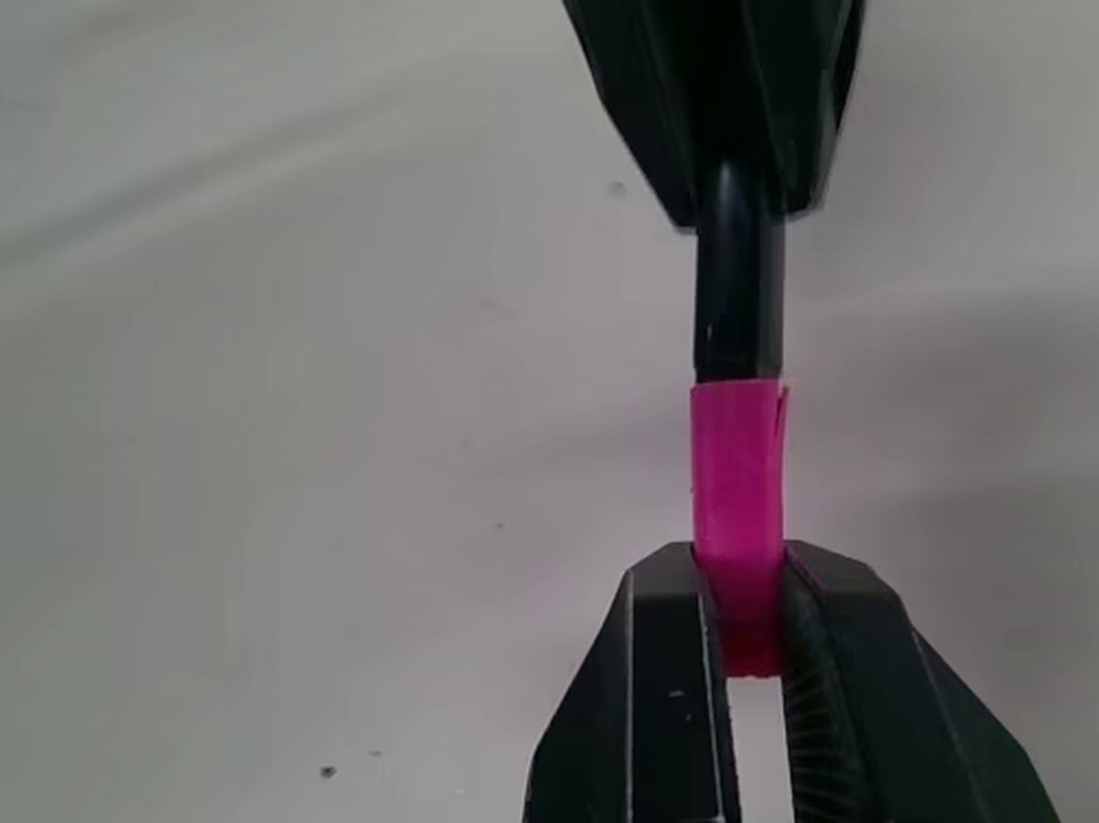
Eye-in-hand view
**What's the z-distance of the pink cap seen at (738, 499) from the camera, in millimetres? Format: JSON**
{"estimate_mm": 93}

